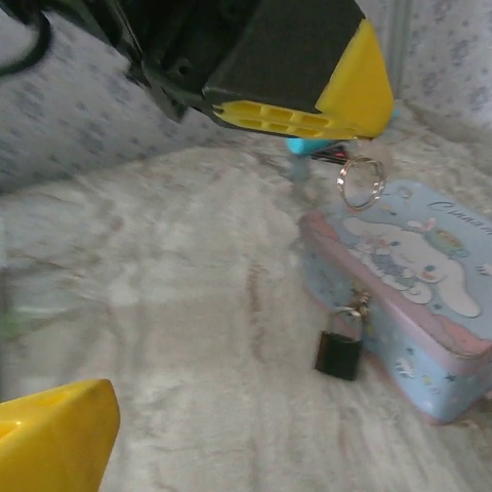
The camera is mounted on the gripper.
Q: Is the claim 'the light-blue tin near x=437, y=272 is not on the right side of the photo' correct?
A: no
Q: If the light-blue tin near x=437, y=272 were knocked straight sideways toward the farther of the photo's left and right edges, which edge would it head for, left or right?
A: left
